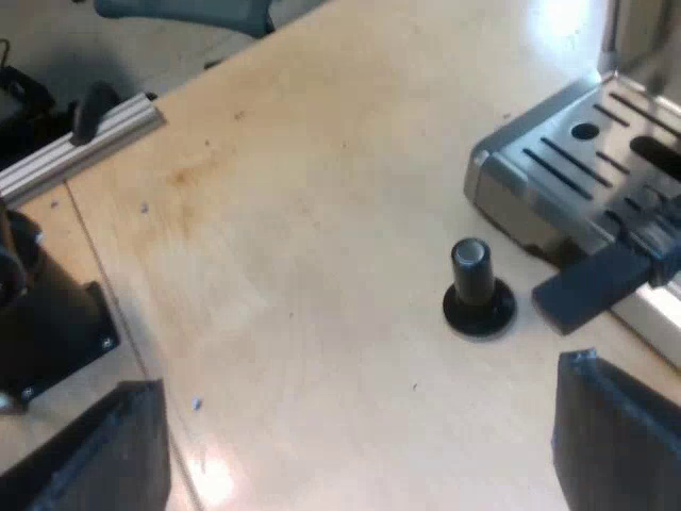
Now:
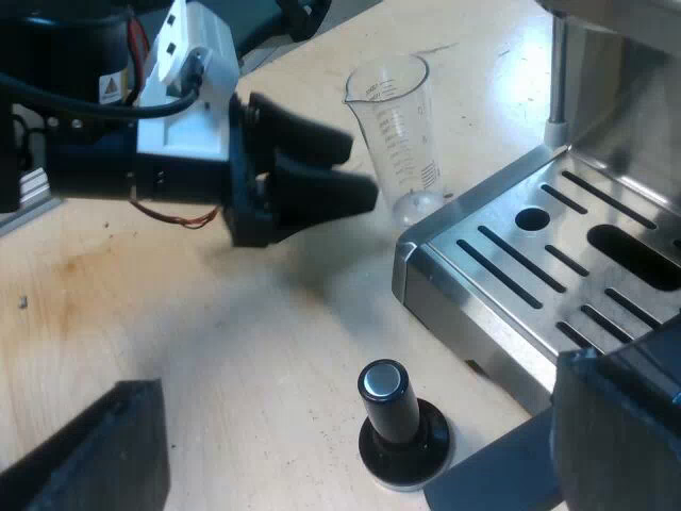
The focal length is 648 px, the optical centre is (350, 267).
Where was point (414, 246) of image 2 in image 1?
[487, 154]
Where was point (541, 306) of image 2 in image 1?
[592, 198]
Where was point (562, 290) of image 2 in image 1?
[609, 185]
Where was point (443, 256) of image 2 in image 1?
[511, 161]
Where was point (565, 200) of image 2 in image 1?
[612, 116]
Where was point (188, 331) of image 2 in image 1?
[291, 229]
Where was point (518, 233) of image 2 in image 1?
[574, 143]
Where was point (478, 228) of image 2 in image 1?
[540, 139]
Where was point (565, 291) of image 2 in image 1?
[611, 186]
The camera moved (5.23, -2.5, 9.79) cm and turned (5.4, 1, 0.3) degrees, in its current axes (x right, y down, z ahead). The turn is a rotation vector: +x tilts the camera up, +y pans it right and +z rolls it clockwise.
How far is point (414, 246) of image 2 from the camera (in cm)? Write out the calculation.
Same point in image 1: (487, 154)
Lens distortion: small
Without the rotation = (487, 154) rotated by (-5.4, -1, -0.3) degrees = (473, 216)
Parallax in x = 473 - 414 = 59 px
Pixels from centre = 473 - 350 = 123 px
Depth = (focal length · move right - pixels from centre · move ahead) / parallax = (648 · 5.23 - 123 · 9.79) / 59 = (3389.04 - 1204.17) / 59 = 2184.87 / 59 = 37.0 cm
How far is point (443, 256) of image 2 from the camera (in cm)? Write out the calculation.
Same point in image 1: (511, 161)
Lens distortion: small
Without the rotation = (511, 161) rotated by (-5.4, -1, -0.3) degrees = (497, 222)
Parallax in x = 497 - 443 = 54 px
Pixels from centre = 497 - 350 = 147 px
Depth = (focal length · move right - pixels from centre · move ahead) / parallax = (648 · 5.23 - 147 · 9.79) / 54 = (3389.04 - 1439.13) / 54 = 1949.91 / 54 = 36.1 cm
